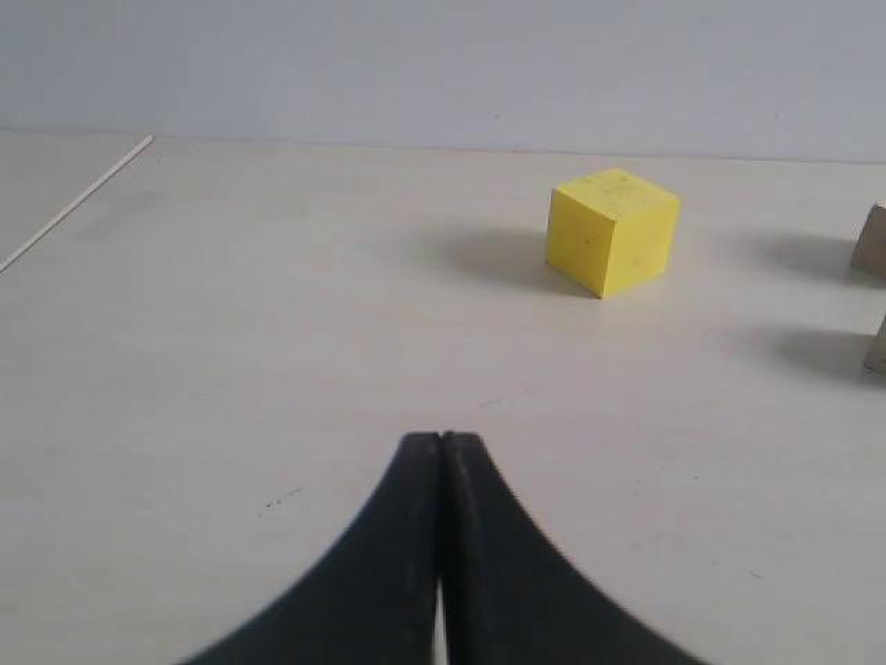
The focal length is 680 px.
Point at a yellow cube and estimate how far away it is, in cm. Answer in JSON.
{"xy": [612, 232], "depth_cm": 42.8}
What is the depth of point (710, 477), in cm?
33.4
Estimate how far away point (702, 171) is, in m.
0.62
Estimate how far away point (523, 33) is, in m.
0.59
